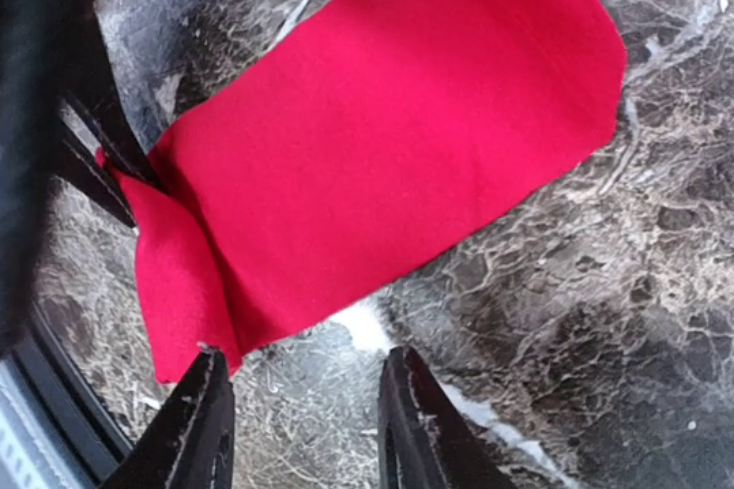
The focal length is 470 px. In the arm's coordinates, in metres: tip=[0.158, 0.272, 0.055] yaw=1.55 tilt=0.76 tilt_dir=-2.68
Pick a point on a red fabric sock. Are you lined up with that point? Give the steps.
Red fabric sock: pixel (454, 83)
Where the gripper would land if it went straight down: (380, 324)
Offset right in the picture ≈ 0.022 m
Offset up in the picture ≈ 0.064 m
Picture right, in the arm's axes = (cos(yaw), sin(yaw)) = (cos(1.55), sin(1.55)) = (0.021, 1.000)
Picture up, in the arm's axes = (-sin(yaw), cos(yaw)) = (-1.000, 0.021)
Move = offset right × picture right + offset up × picture up = 0.022 × (0.021, 1.000) + 0.064 × (-1.000, 0.021) = (-0.064, 0.023) m
Goal = tip + move = (0.158, 0.272) + (-0.064, 0.023) = (0.094, 0.295) m
Length of the move = √((-0.064)² + 0.023²) = 0.068 m
Lined up (within 0.02 m)? 0.068 ≥ 0.02, so no
